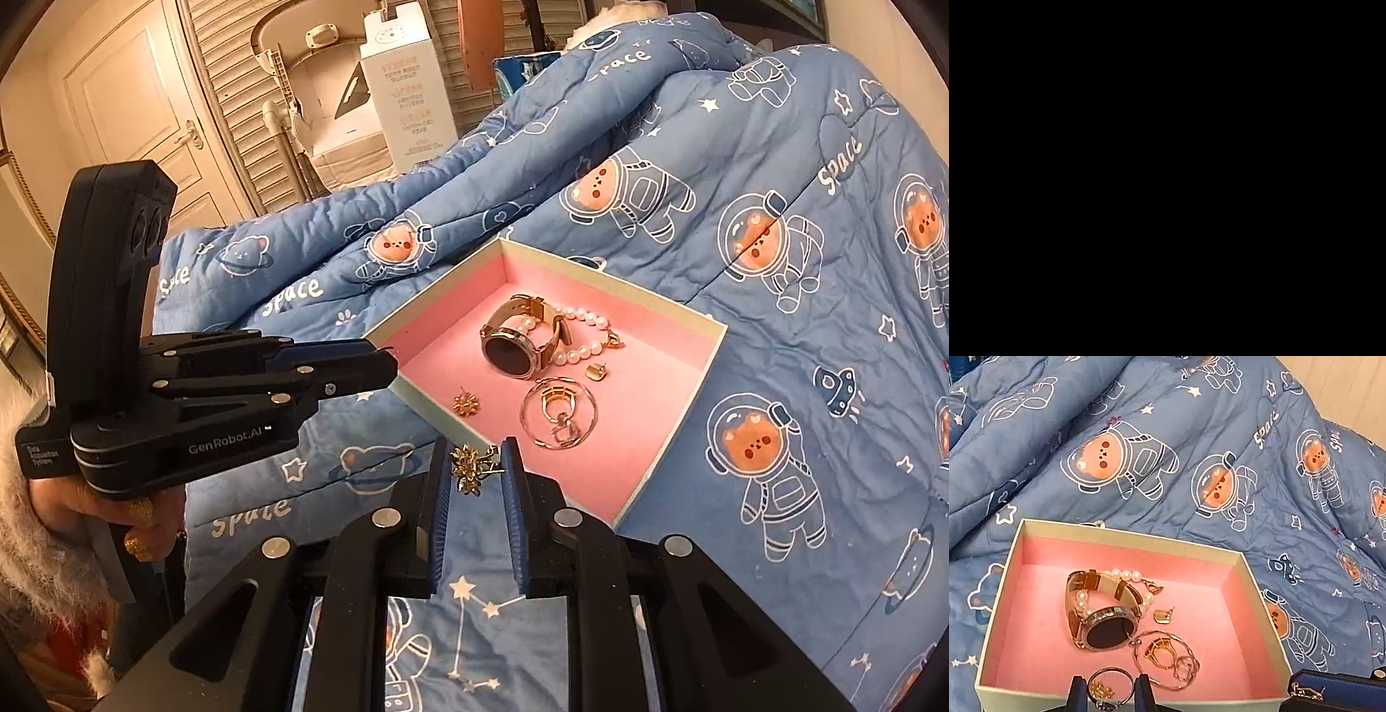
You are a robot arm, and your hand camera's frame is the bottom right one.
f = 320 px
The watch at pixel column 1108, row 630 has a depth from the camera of 20.2 cm.
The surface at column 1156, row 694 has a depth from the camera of 19.8 cm.
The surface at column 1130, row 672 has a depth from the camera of 20.6 cm.
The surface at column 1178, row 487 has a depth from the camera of 34.5 cm.
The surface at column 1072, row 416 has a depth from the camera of 29.1 cm.
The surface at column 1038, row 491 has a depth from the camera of 26.8 cm.
